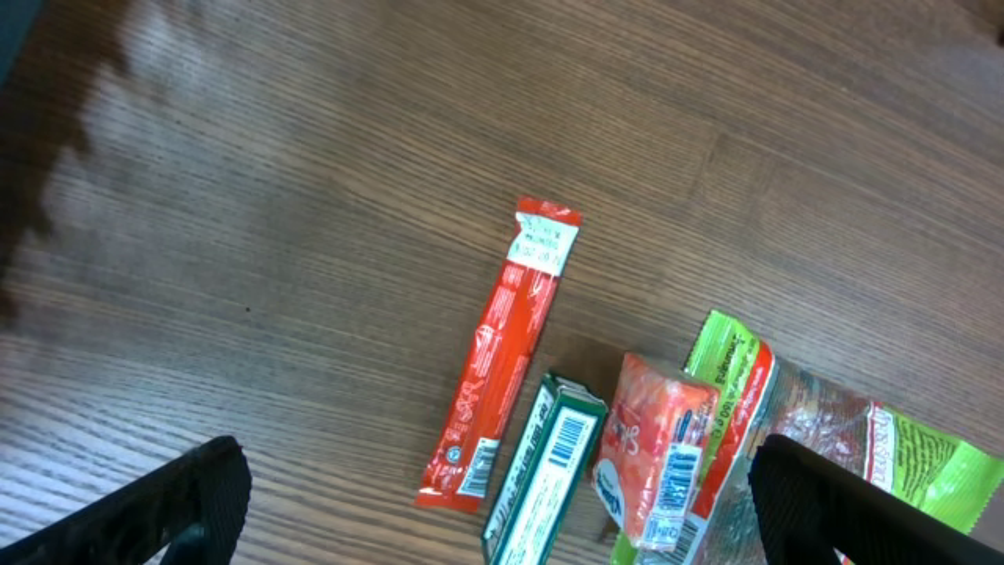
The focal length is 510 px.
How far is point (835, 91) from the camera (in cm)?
26.5
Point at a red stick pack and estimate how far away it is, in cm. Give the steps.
Position in the image: (458, 470)
Edge pixels: (446, 506), (552, 204)
Span in the image = √((552 − 446)² + (506 − 204)²) = 320 px
Real span ≈ 15.3 cm
Depth = focal length × real span ÷ span in the image = 510 × 15.3 ÷ 320 = 24.4 cm
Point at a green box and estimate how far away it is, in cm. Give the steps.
Position in the image: (562, 429)
Edge pixels: (510, 464), (573, 489)
Span in the image = √((573 − 510)² + (489 − 464)²) = 68 px
Real span ≈ 3.2 cm
Depth = focal length × real span ÷ span in the image = 510 × 3.2 ÷ 68 = 24.0 cm
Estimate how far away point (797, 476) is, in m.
0.081
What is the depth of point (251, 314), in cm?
22.6
